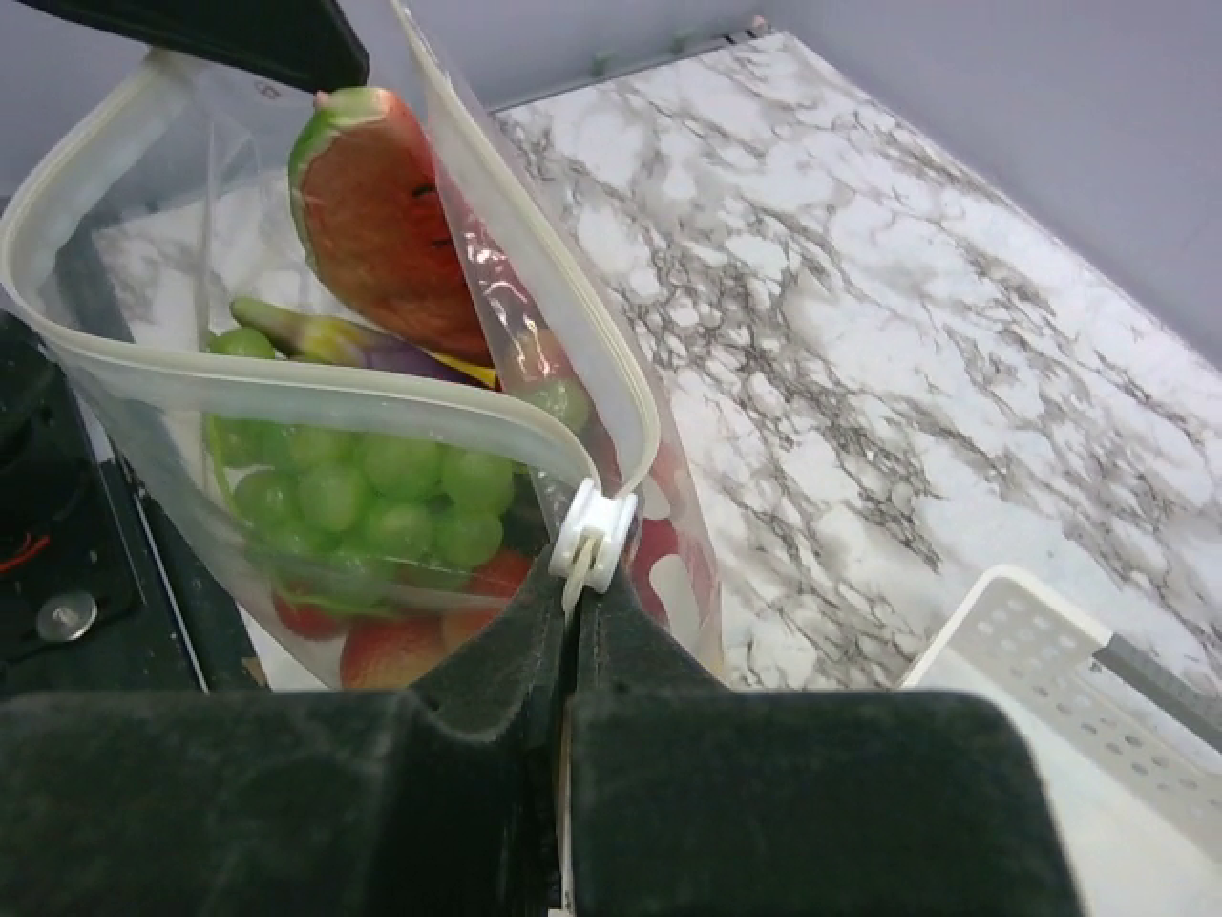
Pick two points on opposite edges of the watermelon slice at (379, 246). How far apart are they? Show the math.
Actual size ≈ 6.5 cm
Opposite edges: (334, 91), (407, 339)
Apparent size = √((407 - 334)² + (339 - 91)²) = 259 px
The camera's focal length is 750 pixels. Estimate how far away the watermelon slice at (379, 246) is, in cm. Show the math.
Depth = focal length · actual size / apparent size = 750 · 6.5 / 259 = 18.8 cm
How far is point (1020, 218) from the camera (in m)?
0.670
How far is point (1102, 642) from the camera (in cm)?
36.4
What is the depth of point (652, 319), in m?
0.568
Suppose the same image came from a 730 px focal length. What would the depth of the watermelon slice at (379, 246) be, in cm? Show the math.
Depth = focal length · actual size / apparent size = 730 · 6.5 / 259 = 18.3 cm
